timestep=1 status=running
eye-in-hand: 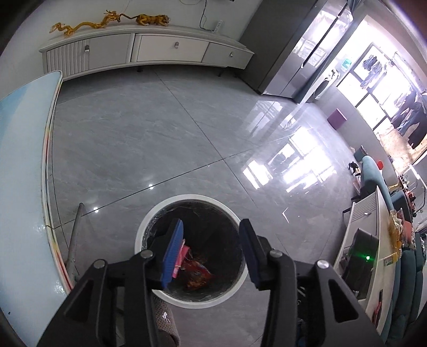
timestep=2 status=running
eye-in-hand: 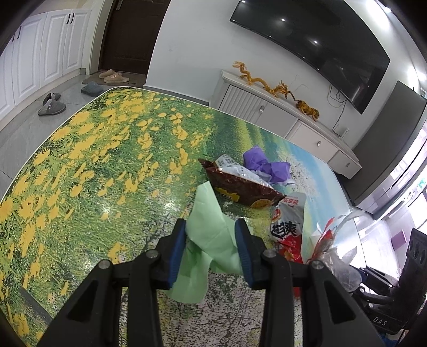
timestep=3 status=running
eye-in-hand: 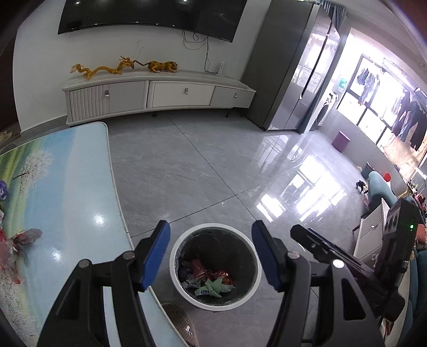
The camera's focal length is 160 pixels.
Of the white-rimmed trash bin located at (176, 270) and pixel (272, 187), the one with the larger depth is pixel (272, 187).
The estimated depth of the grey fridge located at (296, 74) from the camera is 50.0 in.
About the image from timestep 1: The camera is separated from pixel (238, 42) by 48.3 in.
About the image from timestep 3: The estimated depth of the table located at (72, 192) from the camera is 7.5 in.
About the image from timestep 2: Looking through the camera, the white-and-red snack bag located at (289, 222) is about 6.0 in away.
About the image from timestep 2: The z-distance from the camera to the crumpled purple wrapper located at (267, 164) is 7.8 in.
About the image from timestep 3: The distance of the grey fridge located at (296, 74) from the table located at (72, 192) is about 74.8 in.
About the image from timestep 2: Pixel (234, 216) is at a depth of 6.5 in.
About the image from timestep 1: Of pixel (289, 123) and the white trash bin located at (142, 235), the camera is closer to the white trash bin located at (142, 235).
